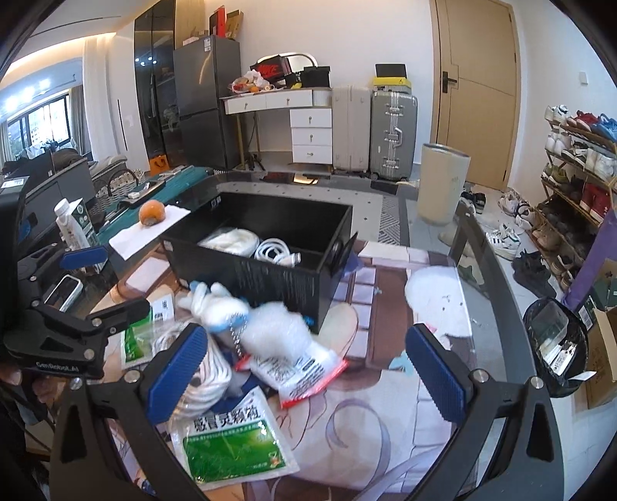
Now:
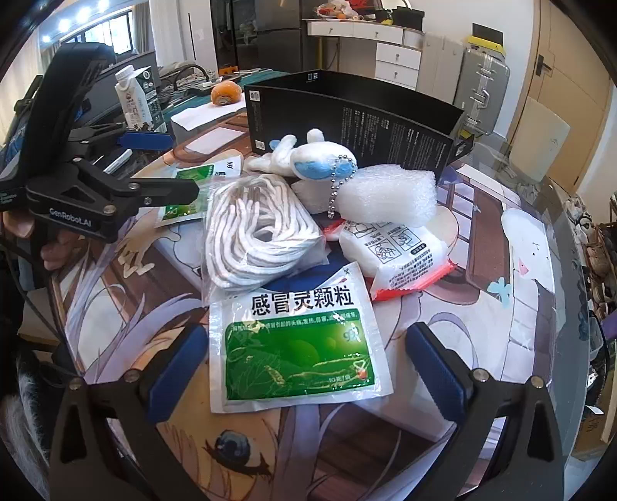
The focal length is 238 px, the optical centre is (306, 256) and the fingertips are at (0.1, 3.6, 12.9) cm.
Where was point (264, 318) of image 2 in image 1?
[204, 433]
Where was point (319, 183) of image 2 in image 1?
[225, 332]
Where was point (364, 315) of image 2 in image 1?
[269, 423]
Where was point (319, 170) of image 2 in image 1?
[221, 329]
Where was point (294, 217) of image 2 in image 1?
[213, 364]
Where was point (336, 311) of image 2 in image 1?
[248, 424]
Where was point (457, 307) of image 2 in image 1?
[359, 391]
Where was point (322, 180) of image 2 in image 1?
[226, 331]
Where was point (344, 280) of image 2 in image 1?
[252, 401]
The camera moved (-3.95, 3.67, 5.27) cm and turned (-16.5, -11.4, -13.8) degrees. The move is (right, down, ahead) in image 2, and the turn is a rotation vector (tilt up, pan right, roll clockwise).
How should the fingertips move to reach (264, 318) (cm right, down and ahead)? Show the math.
Same point in image 1: (204, 433)
Lens distortion: too large to triangulate
Estimated depth ≈ 11.0 cm
Right of the camera = (x - centre x) * depth / focal length = (264 - 306) * 11.0 / 238 = -1.9 cm
Down from the camera = (y - centre y) * depth / focal length = (318 - 256) * 11.0 / 238 = 2.9 cm
Offset = (right, down, depth) - fingertips = (-1.9, 2.9, 11.0) - (0.1, 3.6, 12.9) = (-2.0, -0.7, -1.9) cm
Between the fingers? maybe
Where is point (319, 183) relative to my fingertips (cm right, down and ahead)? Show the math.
Same point in image 1: (225, 332)
Lens distortion: too large to triangulate
Estimated depth ≈ 13.8 cm
Right of the camera ≈ 0.8 cm
Down from the camera ≈ -4.4 cm
Offset = (right, down, depth) - fingertips = (0.8, -4.4, 13.8) - (0.1, 3.6, 12.9) = (0.7, -8.0, 0.9) cm
Between the fingers? no
